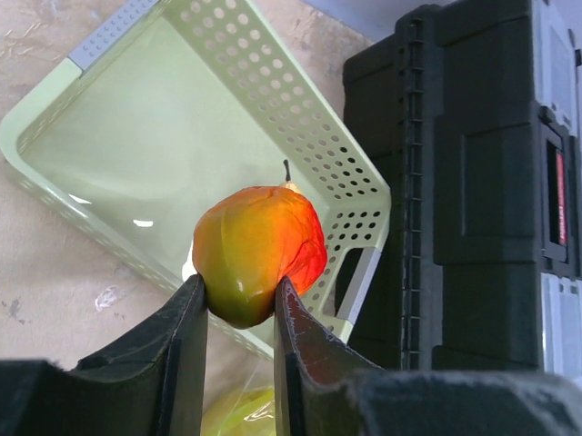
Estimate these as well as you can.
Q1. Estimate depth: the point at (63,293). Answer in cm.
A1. 26.6 centimetres

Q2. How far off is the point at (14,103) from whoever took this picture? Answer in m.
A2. 0.253 metres

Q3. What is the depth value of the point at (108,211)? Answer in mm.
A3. 291 millimetres

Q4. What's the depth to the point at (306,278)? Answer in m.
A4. 0.160 metres

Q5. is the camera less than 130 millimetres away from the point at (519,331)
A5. no

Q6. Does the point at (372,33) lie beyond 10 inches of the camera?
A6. yes

